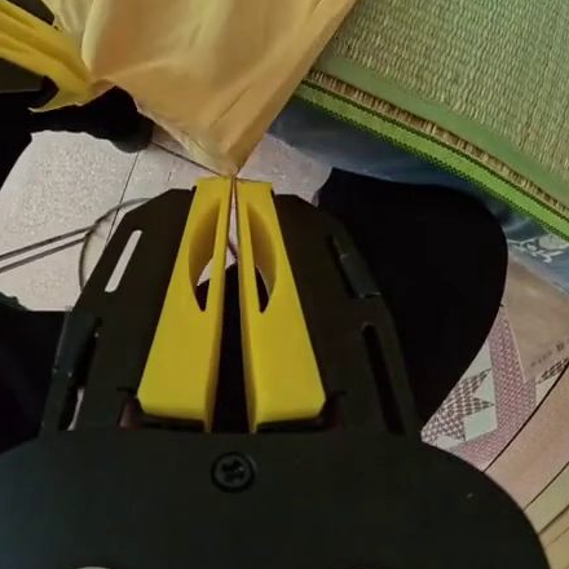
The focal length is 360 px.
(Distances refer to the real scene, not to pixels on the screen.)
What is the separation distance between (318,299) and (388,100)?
136 mm

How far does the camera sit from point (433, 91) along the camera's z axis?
6.44 inches

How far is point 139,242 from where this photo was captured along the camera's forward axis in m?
0.088

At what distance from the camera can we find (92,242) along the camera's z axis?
0.701 metres

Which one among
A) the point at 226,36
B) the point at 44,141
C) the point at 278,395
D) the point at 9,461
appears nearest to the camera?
the point at 9,461

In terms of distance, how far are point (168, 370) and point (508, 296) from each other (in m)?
0.806

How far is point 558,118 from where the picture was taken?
6.50 inches

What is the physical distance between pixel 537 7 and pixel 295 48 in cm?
15.5

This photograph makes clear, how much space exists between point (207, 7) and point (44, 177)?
722 millimetres

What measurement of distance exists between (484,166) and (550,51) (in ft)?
0.286

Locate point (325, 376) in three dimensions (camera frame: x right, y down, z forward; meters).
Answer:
(0.008, 0.018, 0.072)

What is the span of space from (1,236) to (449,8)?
0.970 metres

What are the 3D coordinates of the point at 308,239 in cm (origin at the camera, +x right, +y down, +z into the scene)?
(0.6, -1.2, 9.6)

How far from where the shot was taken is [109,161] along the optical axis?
646 millimetres

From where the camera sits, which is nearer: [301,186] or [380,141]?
[380,141]

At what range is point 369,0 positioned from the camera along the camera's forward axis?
0.152m

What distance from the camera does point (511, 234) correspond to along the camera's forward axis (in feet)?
0.768

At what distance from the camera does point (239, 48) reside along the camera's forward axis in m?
0.151

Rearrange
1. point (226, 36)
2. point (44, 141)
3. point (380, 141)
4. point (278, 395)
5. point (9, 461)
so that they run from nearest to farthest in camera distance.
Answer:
point (9, 461)
point (278, 395)
point (226, 36)
point (380, 141)
point (44, 141)

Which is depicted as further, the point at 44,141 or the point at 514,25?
the point at 44,141

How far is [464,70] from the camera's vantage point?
0.158 m

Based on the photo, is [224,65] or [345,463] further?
[224,65]

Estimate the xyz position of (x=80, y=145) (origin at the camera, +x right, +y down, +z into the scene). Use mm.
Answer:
(-426, -274, 639)
